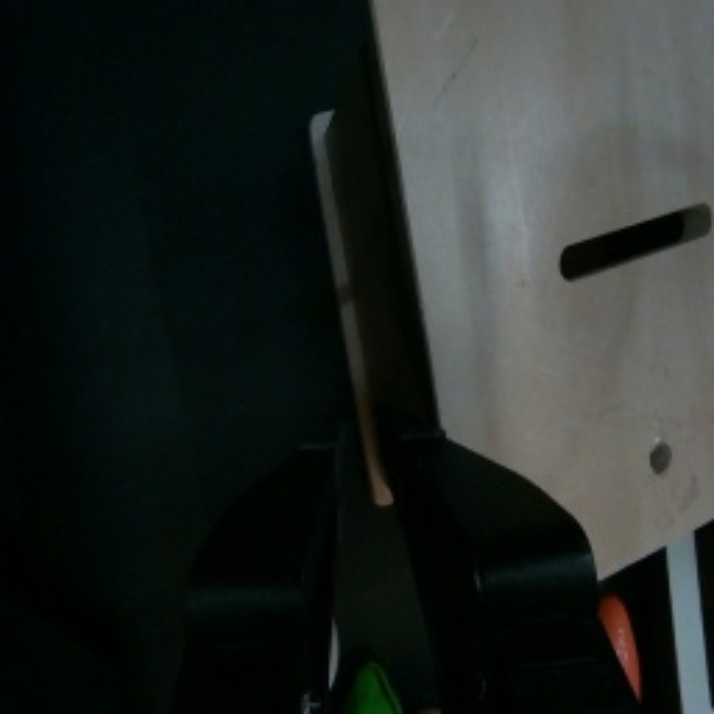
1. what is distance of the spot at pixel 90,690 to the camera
Approximately 17.8 centimeters.
